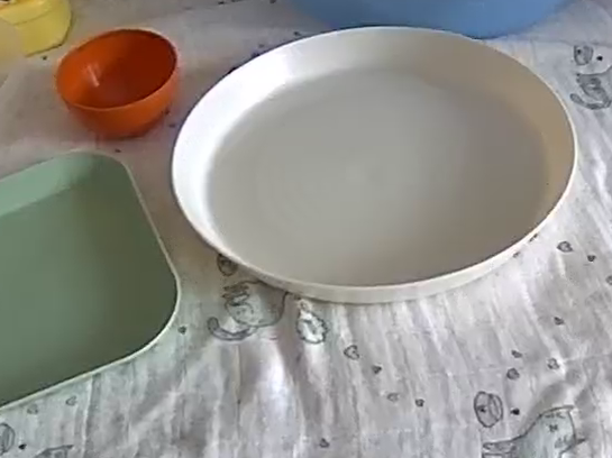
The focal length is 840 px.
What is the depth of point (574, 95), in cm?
42.2
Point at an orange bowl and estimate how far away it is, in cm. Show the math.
Location: (120, 80)
Endpoints: (70, 109), (177, 56)
Apparent size = sqrt((177 - 70)**2 + (109 - 56)**2) = 119 px
Real size ~ 6.4 cm
Depth = focal length * real size / apparent size = 840 * 6.4 / 119 = 45.2 cm
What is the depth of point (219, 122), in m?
0.418
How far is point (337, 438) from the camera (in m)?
0.305
